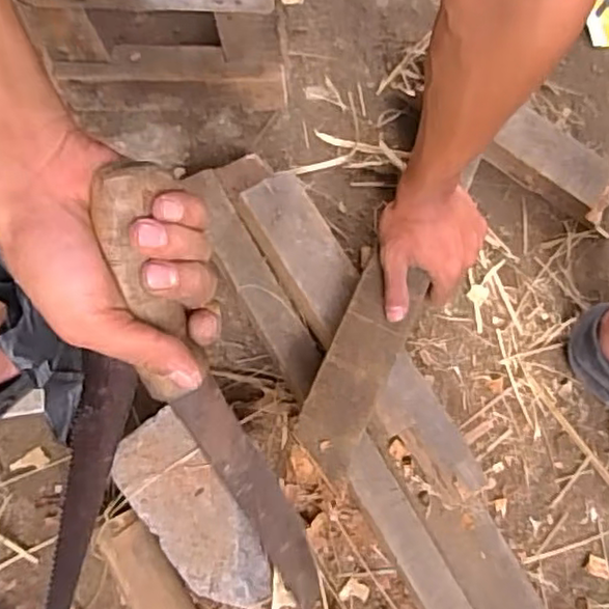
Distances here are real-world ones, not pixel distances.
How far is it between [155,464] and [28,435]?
16.1 centimetres

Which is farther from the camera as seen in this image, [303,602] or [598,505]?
[598,505]

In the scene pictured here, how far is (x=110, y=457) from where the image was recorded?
60.4 centimetres

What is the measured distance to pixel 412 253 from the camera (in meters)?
0.571

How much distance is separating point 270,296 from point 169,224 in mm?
332

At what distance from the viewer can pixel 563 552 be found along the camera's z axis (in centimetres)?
62.0

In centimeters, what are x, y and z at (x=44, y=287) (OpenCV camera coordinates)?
(-10.9, -0.7, 29.5)

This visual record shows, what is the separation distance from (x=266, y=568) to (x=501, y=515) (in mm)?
237

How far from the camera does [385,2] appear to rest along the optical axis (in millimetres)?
792

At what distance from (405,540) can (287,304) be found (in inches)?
9.59

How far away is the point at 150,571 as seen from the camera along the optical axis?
592 mm

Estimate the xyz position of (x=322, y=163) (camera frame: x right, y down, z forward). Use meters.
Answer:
(0.021, -0.155, 0.737)

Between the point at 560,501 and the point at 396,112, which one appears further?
the point at 396,112

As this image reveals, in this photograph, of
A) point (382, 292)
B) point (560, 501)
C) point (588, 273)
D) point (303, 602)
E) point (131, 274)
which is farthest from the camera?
point (588, 273)

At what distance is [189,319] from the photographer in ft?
1.133

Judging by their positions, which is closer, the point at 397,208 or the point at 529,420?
the point at 397,208

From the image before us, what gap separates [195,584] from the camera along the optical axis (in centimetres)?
56.9

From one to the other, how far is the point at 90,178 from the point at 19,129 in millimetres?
34

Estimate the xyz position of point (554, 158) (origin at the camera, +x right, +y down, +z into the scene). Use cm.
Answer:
(27.5, -16.1, 70.4)

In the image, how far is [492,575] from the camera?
0.588 meters

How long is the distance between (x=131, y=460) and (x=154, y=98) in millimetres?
379

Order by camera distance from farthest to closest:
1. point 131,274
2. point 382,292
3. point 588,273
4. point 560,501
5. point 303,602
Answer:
point 588,273
point 560,501
point 382,292
point 303,602
point 131,274

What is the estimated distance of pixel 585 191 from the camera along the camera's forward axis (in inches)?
27.11
